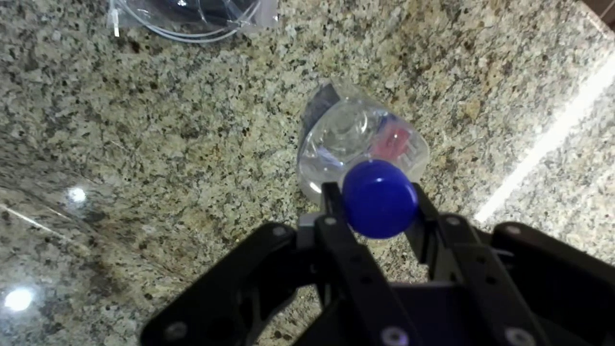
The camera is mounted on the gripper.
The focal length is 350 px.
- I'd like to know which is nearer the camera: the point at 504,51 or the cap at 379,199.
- The cap at 379,199 sits closer.
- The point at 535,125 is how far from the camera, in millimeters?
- I'd estimate 418 mm.
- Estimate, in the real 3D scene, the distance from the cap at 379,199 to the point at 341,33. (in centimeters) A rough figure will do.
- Just about 28 cm.
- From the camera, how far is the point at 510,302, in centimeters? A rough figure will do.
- The point at 510,302 sits about 8 cm away.
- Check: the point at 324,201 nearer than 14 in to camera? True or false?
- true
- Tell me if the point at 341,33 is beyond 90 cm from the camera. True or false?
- false
